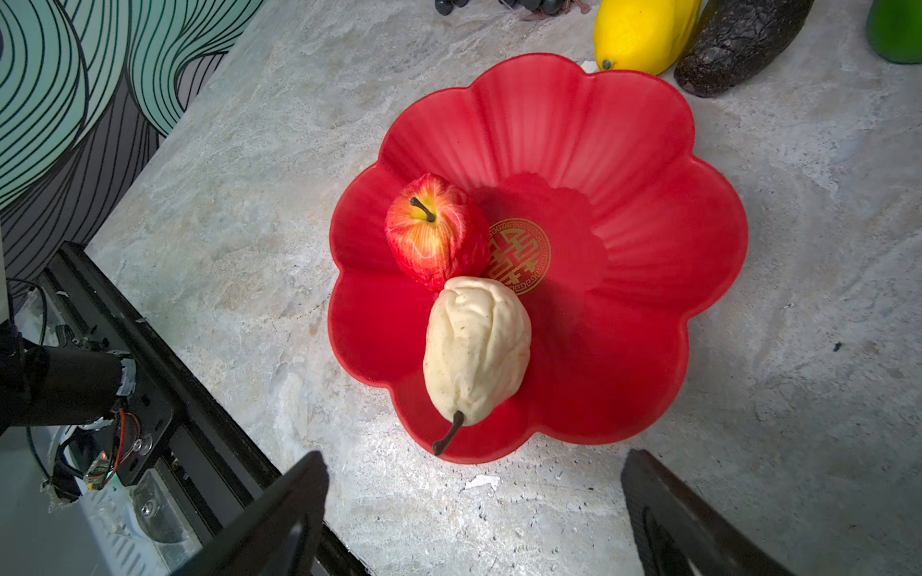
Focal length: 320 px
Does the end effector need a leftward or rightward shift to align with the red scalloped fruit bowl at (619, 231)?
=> Right
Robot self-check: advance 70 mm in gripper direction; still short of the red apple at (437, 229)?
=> Yes
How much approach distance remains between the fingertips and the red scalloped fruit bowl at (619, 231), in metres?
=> 0.147 m
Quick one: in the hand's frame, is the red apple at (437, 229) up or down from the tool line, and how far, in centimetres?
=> Up by 2.9 cm
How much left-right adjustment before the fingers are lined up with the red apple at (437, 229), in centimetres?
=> Left by 1.9 cm
